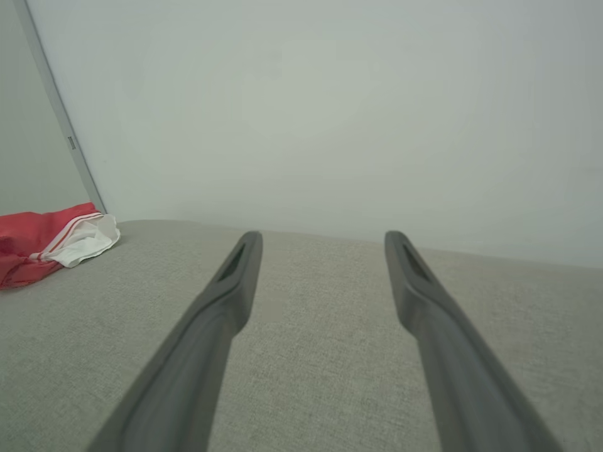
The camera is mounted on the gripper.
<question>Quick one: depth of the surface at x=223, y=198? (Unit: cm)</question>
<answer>79.3cm</answer>
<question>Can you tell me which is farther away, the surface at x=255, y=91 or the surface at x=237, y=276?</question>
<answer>The surface at x=255, y=91</answer>
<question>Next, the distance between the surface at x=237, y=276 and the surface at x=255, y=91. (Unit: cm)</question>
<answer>62.0cm</answer>
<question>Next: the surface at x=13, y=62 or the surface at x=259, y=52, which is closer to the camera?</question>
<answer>The surface at x=259, y=52</answer>
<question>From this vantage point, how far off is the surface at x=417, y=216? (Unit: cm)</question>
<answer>59.0cm</answer>
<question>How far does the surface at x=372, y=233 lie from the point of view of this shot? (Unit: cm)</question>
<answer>64.8cm</answer>
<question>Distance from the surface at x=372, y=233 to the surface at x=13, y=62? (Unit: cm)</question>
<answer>101.1cm</answer>
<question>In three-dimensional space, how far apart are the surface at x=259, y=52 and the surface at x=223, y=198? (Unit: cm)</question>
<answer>35.3cm</answer>
